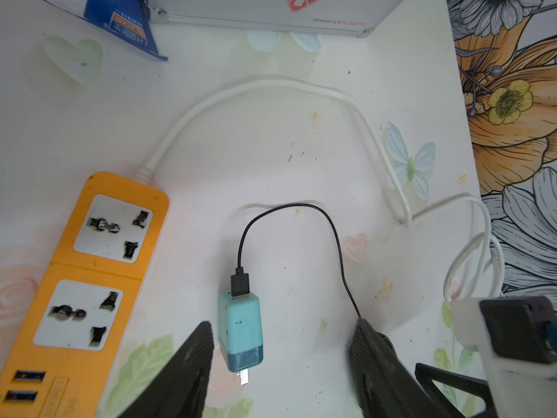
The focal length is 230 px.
tool tip to the orange power strip at 52,379 (centimetres) = 14.4
